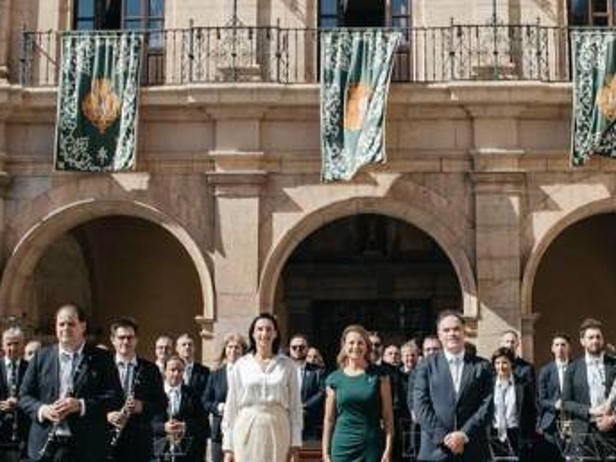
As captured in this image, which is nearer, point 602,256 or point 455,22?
point 455,22

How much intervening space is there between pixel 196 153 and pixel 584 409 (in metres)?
7.59

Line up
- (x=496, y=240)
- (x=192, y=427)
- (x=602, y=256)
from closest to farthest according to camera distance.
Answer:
1. (x=192, y=427)
2. (x=496, y=240)
3. (x=602, y=256)

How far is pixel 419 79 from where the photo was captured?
14993mm

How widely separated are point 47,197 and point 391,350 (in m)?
5.93

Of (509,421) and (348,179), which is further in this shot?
(348,179)

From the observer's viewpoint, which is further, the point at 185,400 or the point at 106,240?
the point at 106,240

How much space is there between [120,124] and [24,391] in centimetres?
727

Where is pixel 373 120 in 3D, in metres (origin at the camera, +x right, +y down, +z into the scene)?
(0.95, -1.59, 14.45)

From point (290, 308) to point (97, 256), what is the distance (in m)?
3.80

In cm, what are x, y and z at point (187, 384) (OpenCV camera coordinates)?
(-124, 159, 1047)

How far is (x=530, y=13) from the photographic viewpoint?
15.1m

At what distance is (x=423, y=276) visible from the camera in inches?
750

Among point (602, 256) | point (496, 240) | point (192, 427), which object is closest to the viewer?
point (192, 427)

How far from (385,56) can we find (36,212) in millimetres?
5706

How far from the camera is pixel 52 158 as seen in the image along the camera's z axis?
15.5m

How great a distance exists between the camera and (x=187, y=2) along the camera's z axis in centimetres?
1565

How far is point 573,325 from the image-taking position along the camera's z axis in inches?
743

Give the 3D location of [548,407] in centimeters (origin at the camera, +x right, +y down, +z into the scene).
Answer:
(260, 191, 1057)

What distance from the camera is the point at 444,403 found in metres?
7.84

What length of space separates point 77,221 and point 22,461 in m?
6.14

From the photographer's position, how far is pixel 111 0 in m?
16.0

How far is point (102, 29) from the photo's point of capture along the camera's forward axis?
15898 mm
